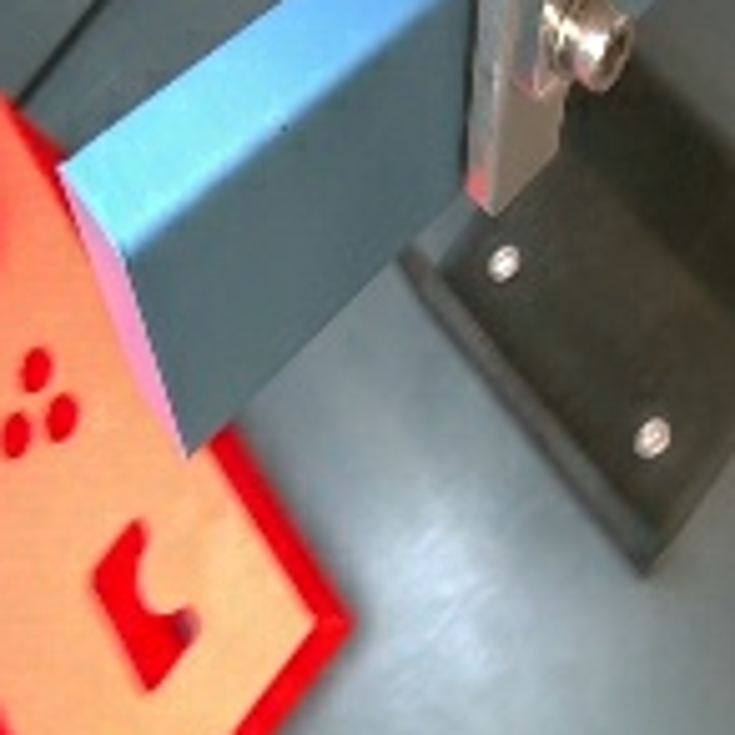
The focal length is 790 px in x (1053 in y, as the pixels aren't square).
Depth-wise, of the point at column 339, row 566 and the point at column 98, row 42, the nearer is the point at column 339, row 566.
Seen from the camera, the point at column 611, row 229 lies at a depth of 305 mm.
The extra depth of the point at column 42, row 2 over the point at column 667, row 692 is 109 mm.
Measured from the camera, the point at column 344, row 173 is 119 mm away.
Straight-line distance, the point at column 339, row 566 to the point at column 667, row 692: 127 mm.
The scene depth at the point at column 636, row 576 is 290 mm.
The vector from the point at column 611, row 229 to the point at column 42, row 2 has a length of 288 mm.
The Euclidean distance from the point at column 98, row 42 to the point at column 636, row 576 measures 319 mm.
